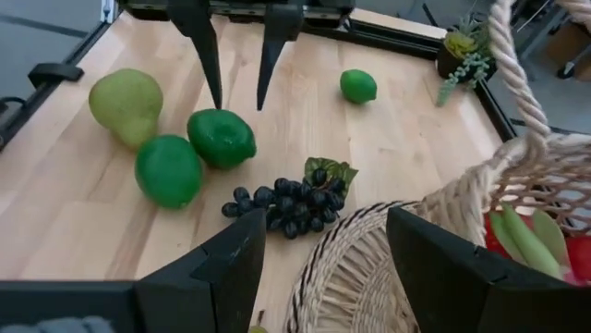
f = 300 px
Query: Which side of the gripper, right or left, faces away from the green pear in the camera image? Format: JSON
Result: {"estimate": "right"}
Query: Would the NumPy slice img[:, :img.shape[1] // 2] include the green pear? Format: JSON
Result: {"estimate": "yes"}
